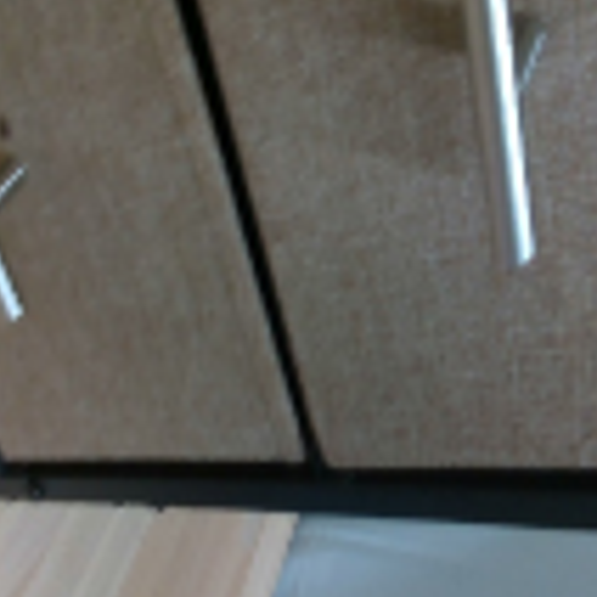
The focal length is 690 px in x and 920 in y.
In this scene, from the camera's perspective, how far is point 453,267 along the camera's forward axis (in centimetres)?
23.9

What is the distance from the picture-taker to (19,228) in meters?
0.316

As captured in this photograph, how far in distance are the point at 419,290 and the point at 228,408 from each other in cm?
11.0

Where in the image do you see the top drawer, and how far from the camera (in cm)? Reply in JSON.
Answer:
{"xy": [447, 216], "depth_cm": 23.1}

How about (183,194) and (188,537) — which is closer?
(183,194)

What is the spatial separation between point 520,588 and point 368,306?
0.560m

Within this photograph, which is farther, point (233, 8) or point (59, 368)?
point (59, 368)

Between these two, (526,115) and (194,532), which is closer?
(526,115)

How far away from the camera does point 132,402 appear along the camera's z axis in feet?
1.122

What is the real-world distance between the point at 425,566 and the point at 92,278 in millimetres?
571

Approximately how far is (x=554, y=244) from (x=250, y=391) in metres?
0.140

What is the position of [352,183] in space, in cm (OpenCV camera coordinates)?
(1.8, -3.0, 23.9)

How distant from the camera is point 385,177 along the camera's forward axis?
0.233 meters

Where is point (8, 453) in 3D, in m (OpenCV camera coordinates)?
(-0.167, 0.067, 0.403)

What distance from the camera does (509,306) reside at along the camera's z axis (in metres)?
0.238

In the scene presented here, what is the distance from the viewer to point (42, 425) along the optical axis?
37.9 cm

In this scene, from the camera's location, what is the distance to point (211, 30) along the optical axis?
0.234m

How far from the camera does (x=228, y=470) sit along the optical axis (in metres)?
0.335
